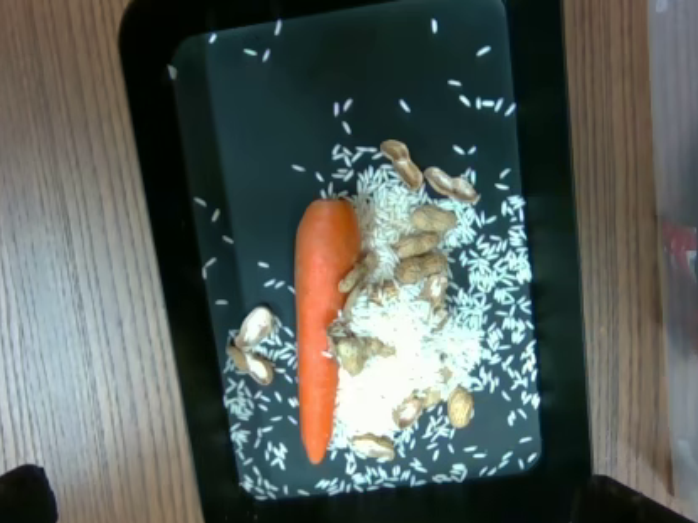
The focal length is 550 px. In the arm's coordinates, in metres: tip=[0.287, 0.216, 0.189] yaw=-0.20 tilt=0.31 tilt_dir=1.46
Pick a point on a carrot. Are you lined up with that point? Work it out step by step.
Carrot: pixel (323, 320)
Going straight down, the gripper lands at: (323, 324)
Error right in the picture: about 0.000 m
Error up in the picture: about 0.002 m
Picture right, in the arm's axes = (cos(yaw), sin(yaw)) = (cos(-0.20), sin(-0.20)) = (0.980, -0.199)
Picture up, in the arm's axes = (-sin(yaw), cos(yaw)) = (0.199, 0.980)
Move = error right * picture right + error up * picture up = 0.000 * (0.980, -0.199) + 0.002 * (0.199, 0.980) = (0.000, 0.002) m
Target = tip + move = (0.287, 0.216) + (0.000, 0.002) = (0.287, 0.218) m
Distance to move = sqrt(0.000^2 + 0.002^2) = 0.002 m
Lined up (within 0.02 m)? 0.002 < 0.02, so yes
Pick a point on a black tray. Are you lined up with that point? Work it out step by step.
Black tray: pixel (243, 169)
Going straight down, the gripper lands at: (323, 324)
Error right in the picture: about -0.043 m
Error up in the picture: about 0.075 m
Picture right, in the arm's axes = (cos(yaw), sin(yaw)) = (cos(-0.20), sin(-0.20)) = (0.980, -0.199)
Picture up, in the arm's axes = (-sin(yaw), cos(yaw)) = (0.199, 0.980)
Move = error right * picture right + error up * picture up = -0.043 * (0.980, -0.199) + 0.075 * (0.199, 0.980) = (-0.027, 0.082) m
Target = tip + move = (0.287, 0.216) + (-0.027, 0.082) = (0.260, 0.298) m
Distance to move = sqrt((-0.027)^2 + 0.082^2) = 0.086 m
Lined up (within 0.02 m)? 0.086 >= 0.02, so no
